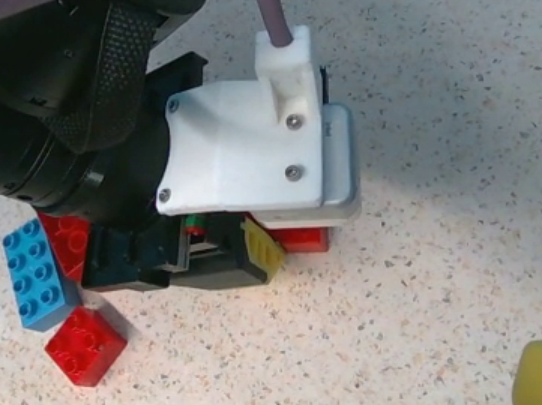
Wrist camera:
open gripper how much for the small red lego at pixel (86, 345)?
Approx. 3.5 centimeters.
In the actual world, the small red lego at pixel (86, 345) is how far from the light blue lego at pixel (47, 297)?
Approx. 4.2 centimeters.
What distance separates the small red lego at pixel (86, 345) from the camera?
Approx. 32.0 centimeters.
